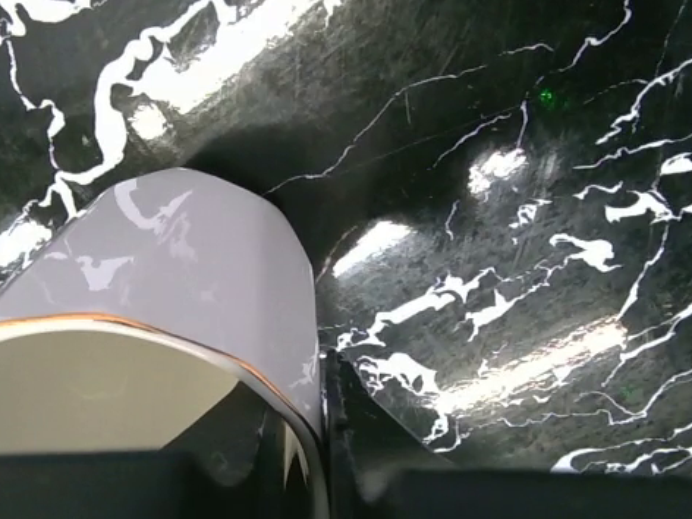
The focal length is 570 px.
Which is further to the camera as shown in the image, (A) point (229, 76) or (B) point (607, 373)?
(B) point (607, 373)

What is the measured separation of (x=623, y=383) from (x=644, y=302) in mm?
33

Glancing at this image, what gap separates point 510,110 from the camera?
0.178 meters

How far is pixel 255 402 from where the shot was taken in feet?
0.333

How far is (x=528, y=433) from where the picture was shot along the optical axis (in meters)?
0.224

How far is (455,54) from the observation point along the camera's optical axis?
174 millimetres

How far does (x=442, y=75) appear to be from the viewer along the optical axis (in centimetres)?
17.7

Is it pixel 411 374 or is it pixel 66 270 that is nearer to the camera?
pixel 66 270

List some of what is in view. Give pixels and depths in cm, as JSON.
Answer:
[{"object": "cream-beige cup", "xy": [183, 302], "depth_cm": 9.5}]

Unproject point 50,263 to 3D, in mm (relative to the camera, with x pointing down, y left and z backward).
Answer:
(1, 55, -104)

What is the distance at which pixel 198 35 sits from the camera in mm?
181

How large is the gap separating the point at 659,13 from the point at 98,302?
16.3 cm

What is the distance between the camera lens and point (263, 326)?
0.337 feet

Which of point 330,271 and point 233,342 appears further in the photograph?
point 330,271

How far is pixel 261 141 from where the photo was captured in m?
0.192

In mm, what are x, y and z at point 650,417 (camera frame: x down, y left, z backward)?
(59, -113, -214)

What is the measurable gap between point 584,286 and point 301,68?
0.118m

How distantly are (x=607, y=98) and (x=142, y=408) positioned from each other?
0.158 meters
